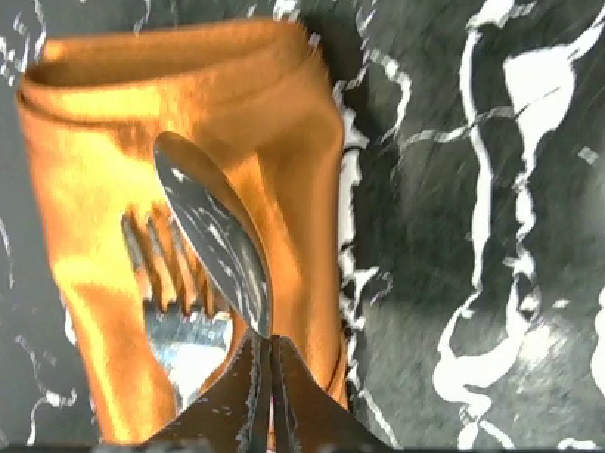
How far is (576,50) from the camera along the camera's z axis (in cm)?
12.8

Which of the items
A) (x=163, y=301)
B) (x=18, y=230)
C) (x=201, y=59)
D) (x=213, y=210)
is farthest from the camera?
(x=18, y=230)

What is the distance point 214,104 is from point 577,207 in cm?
8.6

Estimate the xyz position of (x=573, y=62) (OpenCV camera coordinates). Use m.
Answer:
(0.058, -0.035, 0.128)

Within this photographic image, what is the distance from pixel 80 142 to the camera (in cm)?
12.8

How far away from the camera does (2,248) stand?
0.664ft

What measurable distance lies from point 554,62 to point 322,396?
8.8cm

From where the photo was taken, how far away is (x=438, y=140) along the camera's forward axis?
142 millimetres

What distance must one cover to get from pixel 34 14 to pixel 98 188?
0.220ft

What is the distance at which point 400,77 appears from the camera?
0.141 m

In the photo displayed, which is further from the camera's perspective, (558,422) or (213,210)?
(558,422)

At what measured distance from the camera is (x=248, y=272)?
0.401ft

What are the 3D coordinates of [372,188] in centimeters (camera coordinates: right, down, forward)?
(1.8, -1.0, 15.1)

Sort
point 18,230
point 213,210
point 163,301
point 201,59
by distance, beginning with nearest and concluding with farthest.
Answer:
point 213,210 → point 201,59 → point 163,301 → point 18,230

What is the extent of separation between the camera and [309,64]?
0.424 ft

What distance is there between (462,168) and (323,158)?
3.4 cm

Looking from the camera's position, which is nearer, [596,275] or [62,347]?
[596,275]

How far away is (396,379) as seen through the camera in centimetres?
16.6

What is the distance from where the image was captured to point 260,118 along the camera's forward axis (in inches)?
5.04

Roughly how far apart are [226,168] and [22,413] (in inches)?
6.58

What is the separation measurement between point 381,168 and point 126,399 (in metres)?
0.109

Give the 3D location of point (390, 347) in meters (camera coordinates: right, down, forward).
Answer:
(0.025, 0.034, 0.163)

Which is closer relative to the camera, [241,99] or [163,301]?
[241,99]
